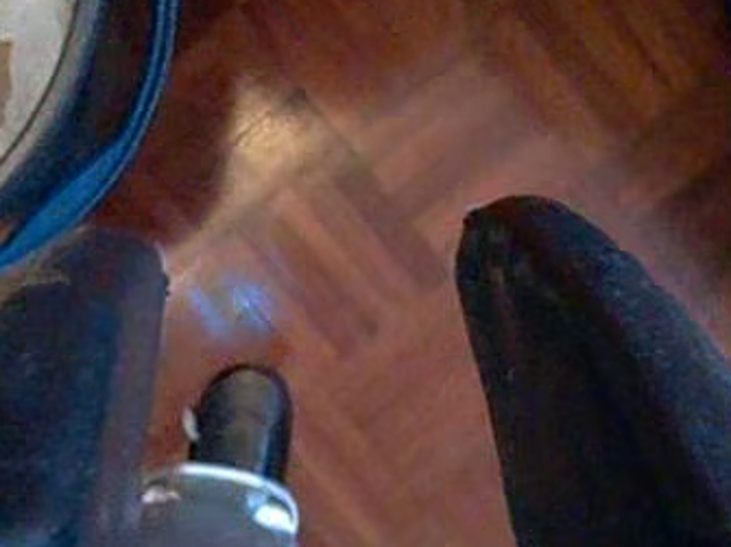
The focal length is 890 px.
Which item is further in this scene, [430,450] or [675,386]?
[430,450]

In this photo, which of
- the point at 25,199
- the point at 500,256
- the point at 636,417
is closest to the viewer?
the point at 636,417

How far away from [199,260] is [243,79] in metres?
0.129

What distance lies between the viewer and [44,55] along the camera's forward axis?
0.424m

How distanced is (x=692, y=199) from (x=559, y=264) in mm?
602

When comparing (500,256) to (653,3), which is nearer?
(500,256)

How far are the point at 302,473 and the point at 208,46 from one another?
309 millimetres

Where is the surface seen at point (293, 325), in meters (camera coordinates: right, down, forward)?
(-0.053, 0.038, 0.625)

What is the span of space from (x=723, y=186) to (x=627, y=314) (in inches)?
24.35

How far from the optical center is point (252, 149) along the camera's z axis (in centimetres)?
61.4

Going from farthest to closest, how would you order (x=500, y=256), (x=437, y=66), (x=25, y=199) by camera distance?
1. (x=437, y=66)
2. (x=25, y=199)
3. (x=500, y=256)

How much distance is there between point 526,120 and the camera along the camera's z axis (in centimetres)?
62.7

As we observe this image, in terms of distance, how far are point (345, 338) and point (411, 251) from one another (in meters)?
0.078

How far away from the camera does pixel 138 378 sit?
0.252 feet

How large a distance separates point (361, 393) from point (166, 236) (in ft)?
0.584

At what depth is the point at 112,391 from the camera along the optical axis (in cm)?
6.6

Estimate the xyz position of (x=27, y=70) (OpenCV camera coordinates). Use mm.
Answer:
(-168, -100, 426)

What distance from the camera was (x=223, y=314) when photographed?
62.1 centimetres

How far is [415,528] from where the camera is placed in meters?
0.636

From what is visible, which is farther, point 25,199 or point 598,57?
point 598,57

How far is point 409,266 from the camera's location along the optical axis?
0.629 m

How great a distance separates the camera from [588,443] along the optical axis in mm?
70

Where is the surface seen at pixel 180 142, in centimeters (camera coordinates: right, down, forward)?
(-13.1, -9.1, 60.9)
